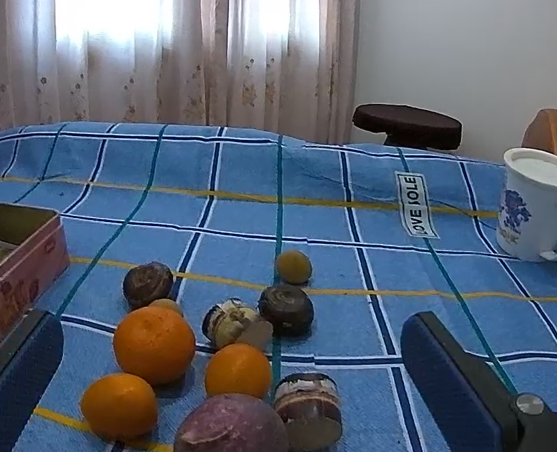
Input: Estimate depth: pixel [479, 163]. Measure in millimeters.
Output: I'd say 478 mm.
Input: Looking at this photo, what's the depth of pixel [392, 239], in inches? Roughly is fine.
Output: I'd say 16 in.
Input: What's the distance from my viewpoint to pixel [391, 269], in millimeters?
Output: 351 mm or so.
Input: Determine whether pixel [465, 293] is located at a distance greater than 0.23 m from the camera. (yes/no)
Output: yes
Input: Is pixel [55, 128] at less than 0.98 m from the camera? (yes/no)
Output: yes
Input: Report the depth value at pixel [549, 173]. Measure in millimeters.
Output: 353 mm from the camera.
